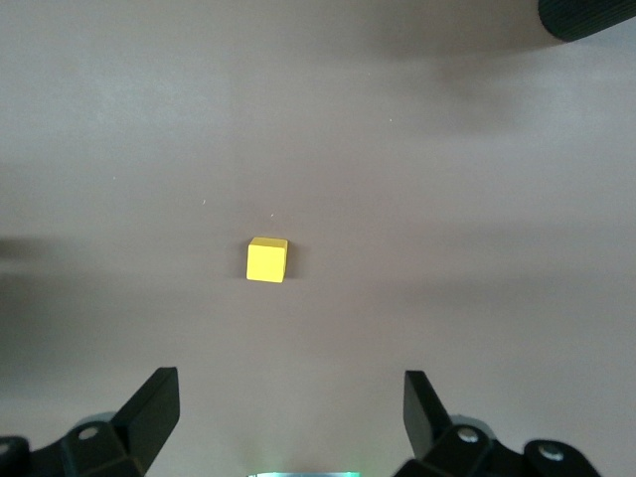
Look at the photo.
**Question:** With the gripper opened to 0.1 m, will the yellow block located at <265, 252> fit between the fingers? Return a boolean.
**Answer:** true

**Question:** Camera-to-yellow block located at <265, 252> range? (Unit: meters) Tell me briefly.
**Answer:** 0.521 m, roughly.

